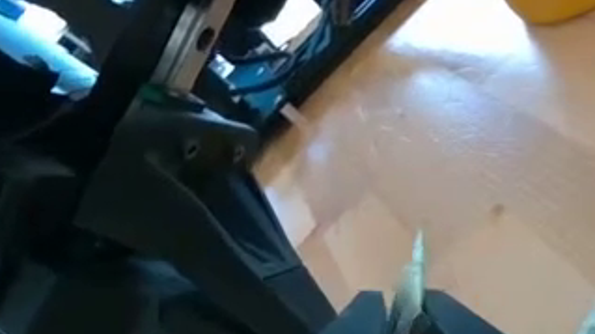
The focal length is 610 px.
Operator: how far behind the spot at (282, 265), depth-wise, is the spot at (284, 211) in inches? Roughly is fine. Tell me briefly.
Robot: 13 inches more distance.
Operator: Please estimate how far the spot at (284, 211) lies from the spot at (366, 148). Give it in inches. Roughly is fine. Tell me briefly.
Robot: 3 inches
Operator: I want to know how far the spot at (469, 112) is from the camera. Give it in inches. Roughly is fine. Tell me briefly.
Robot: Roughly 15 inches.
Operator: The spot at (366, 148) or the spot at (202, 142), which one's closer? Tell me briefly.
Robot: Looks like the spot at (202, 142).
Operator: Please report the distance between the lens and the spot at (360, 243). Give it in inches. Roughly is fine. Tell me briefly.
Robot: Looks like 15 inches.
